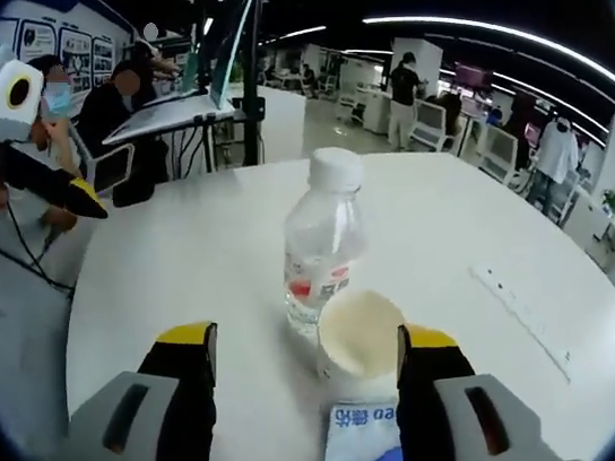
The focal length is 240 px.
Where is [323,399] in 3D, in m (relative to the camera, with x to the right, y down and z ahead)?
(0.015, 0.151, 0.174)

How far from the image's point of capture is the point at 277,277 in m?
0.287

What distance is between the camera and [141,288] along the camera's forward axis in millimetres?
242

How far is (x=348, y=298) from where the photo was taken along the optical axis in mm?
175

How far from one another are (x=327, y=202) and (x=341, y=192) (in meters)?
0.012

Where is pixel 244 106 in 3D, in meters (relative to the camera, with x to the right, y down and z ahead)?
(-0.153, -0.302, 0.515)

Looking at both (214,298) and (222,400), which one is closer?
(222,400)

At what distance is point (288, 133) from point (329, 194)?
1.957m

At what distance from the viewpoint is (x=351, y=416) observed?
0.151m

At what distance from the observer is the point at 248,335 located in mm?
221

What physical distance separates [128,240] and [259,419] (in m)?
0.322

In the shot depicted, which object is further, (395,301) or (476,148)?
(476,148)

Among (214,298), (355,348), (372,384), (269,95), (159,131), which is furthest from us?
(269,95)

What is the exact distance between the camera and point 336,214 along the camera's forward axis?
0.147m

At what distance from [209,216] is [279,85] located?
537.2 cm

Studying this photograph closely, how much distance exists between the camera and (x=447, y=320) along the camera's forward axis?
0.243 m

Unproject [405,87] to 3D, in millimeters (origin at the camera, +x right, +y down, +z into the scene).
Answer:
(1355, -1955, 2663)

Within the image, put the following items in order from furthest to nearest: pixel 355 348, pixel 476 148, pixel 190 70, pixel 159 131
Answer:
pixel 476 148 > pixel 190 70 > pixel 159 131 > pixel 355 348

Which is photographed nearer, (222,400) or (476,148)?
(222,400)

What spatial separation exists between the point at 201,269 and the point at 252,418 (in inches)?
7.56

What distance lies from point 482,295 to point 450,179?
0.455m

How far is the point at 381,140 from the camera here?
3.578 m

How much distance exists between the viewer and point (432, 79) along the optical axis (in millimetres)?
4237
